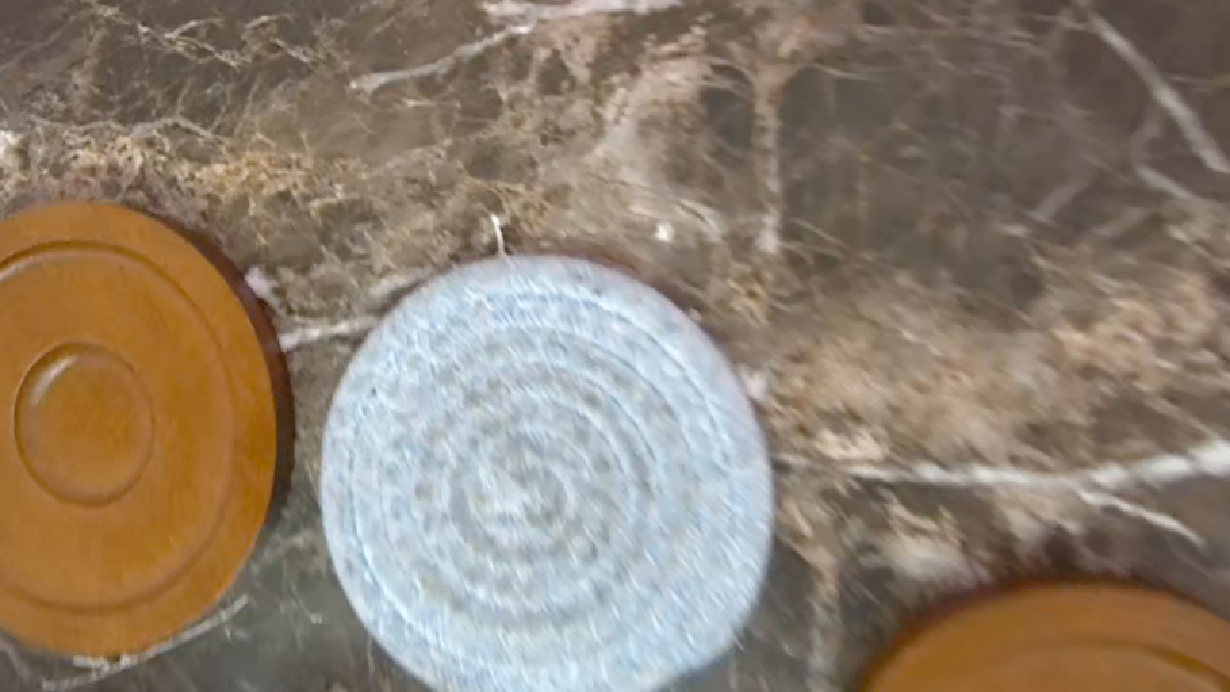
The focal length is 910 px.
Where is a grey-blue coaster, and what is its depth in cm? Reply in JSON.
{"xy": [543, 442], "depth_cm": 21.7}
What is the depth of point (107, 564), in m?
0.236
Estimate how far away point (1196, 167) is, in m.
0.196
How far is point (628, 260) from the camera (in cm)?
21.9
